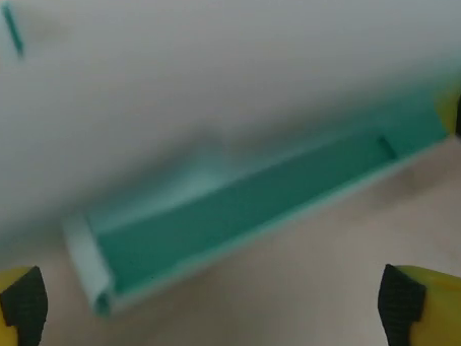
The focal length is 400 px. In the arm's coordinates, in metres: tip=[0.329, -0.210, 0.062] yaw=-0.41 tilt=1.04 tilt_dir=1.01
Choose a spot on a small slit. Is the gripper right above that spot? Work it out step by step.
Small slit: pixel (11, 29)
Spot straight below the gripper: (178, 318)
Gap right in the image ≈ -0.080 m
Gap up in the image ≈ 0.114 m
Image right, in the arm's axes = (cos(yaw), sin(yaw)) = (cos(-0.41), sin(-0.41)) = (0.917, -0.399)
Image up, in the arm's axes = (-sin(yaw), cos(yaw)) = (0.399, 0.917)
Move = gap right × image right + gap up × image up = -0.080 × (0.917, -0.399) + 0.114 × (0.399, 0.917) = (-0.028, 0.136) m
Goal = tip + move = (0.329, -0.210) + (-0.028, 0.136) = (0.301, -0.074) m
Distance to move = √((-0.028)² + 0.136²) = 0.139 m
Lined up (within 0.02 m)? 0.139 ≥ 0.02, so no
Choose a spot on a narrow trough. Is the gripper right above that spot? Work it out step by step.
Narrow trough: pixel (257, 205)
Spot straight below the gripper: (178, 318)
Gap right in the image ≈ 0.029 m
Gap up in the image ≈ 0.043 m
Image right, in the arm's axes = (cos(yaw), sin(yaw)) = (cos(-0.41), sin(-0.41)) = (0.917, -0.399)
Image up, in the arm's axes = (-sin(yaw), cos(yaw)) = (0.399, 0.917)
Move = gap right × image right + gap up × image up = 0.029 × (0.917, -0.399) + 0.043 × (0.399, 0.917) = (0.044, 0.028) m
Goal = tip + move = (0.329, -0.210) + (0.044, 0.028) = (0.373, -0.182) m
Distance to move = √(0.044² + 0.028²) = 0.052 m
Lined up (within 0.02 m)? 0.052 ≥ 0.02, so no
